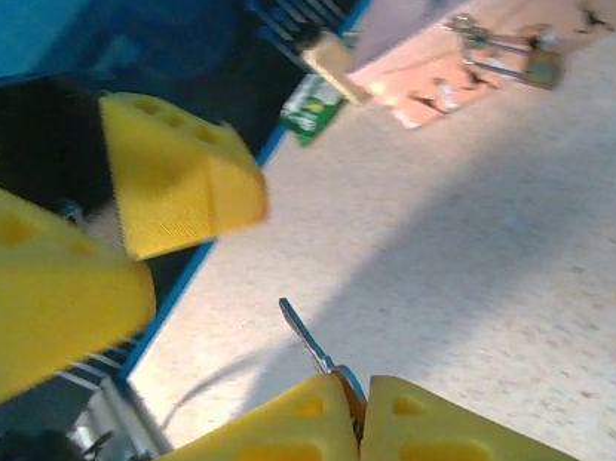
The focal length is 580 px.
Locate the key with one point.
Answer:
(308, 337)

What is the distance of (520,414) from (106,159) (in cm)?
24.8

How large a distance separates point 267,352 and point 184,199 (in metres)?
0.372

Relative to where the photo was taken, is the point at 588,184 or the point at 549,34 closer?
the point at 588,184

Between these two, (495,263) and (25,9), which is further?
(25,9)

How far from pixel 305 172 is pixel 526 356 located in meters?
0.410

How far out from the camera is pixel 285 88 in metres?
0.880

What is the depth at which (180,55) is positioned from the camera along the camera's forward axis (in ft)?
2.628

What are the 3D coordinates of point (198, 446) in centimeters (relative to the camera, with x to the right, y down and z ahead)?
(-1.3, 2.6, 7.3)

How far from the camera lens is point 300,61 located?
0.884 meters

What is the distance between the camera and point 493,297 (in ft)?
1.204

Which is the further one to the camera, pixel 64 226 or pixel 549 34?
pixel 549 34

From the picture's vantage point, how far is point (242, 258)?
68.6 cm

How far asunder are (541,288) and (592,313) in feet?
0.130

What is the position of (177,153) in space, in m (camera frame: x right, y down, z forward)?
(-0.039, -0.024, 0.179)

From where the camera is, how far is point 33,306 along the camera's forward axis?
0.113 metres

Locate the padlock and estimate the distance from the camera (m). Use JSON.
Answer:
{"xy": [539, 67], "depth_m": 0.427}

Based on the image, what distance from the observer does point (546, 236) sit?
0.359 m

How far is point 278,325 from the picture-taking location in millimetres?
547
